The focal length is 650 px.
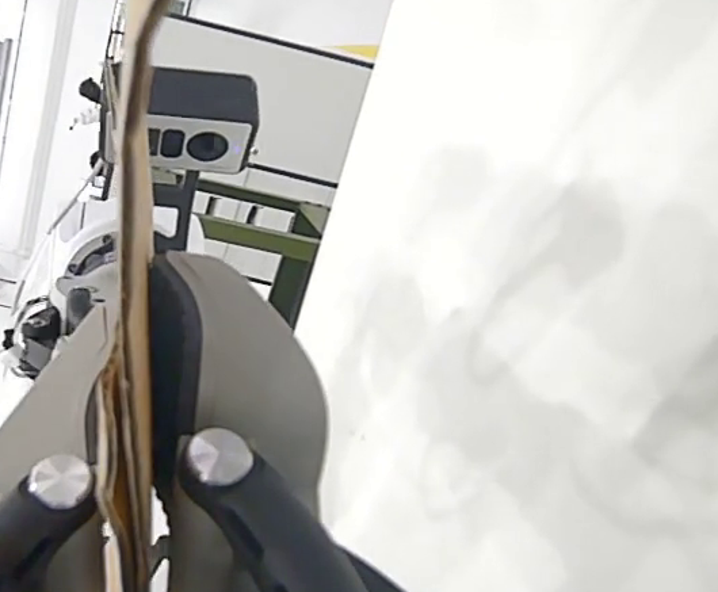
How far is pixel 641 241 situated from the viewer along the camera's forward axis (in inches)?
11.64

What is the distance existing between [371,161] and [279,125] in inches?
41.99

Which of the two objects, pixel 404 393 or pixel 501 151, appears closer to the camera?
pixel 501 151

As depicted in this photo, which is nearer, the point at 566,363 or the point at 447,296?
the point at 566,363

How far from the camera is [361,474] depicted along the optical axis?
491 millimetres

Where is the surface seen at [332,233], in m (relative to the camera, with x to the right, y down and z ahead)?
(-0.023, -0.063, 0.625)

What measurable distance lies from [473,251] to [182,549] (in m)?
0.34

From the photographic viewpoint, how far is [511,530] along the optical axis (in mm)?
334

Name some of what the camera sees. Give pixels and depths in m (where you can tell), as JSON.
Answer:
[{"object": "counter", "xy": [669, 293], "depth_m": 0.279}, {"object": "carton", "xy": [138, 7]}]

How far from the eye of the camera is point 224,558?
3.26 inches

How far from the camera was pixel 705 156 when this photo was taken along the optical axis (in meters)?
0.28

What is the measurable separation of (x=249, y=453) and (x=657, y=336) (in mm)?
230

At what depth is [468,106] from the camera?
44.0 centimetres

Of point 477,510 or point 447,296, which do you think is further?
point 447,296

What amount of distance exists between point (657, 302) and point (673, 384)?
0.107ft

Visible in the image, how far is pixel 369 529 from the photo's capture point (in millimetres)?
466

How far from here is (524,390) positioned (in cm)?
34.3

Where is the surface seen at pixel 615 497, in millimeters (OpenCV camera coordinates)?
(98, 77, 282)
